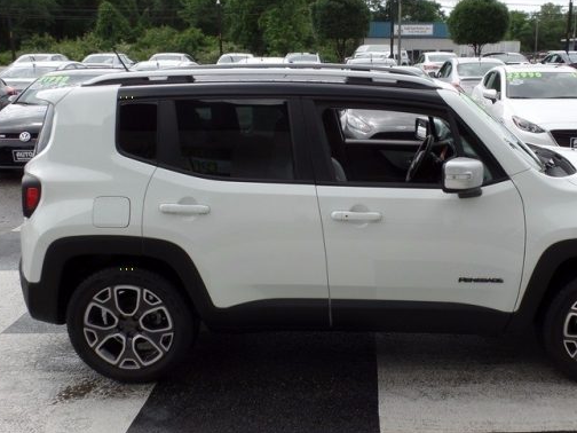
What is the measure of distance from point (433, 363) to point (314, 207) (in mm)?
1343

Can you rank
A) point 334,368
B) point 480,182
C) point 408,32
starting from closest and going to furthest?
point 480,182 < point 334,368 < point 408,32

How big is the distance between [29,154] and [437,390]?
815cm

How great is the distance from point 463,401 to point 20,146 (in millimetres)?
8417

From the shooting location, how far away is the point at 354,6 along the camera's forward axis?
120 feet

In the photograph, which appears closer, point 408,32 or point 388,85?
point 388,85

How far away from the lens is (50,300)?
13.1 ft

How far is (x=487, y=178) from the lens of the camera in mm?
3605

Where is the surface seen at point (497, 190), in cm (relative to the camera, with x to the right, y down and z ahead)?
(114, -14, 356)

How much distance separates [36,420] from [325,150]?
7.05 feet

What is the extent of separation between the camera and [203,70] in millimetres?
4131

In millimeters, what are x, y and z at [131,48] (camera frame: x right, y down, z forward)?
(-13510, -14520, 59229)

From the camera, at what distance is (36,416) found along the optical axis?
150 inches

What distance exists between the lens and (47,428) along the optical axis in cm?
367

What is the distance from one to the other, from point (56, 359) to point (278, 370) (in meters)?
1.48

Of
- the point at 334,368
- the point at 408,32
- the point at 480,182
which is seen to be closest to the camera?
the point at 480,182

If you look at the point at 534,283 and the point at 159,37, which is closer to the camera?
the point at 534,283

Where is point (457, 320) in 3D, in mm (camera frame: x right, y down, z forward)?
(949, 582, 3698)

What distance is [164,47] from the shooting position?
61004 millimetres

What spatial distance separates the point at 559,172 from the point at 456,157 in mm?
741

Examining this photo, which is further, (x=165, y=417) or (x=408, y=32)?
(x=408, y=32)

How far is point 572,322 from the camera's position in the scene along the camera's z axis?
3667 millimetres

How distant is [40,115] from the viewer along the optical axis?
10.4m
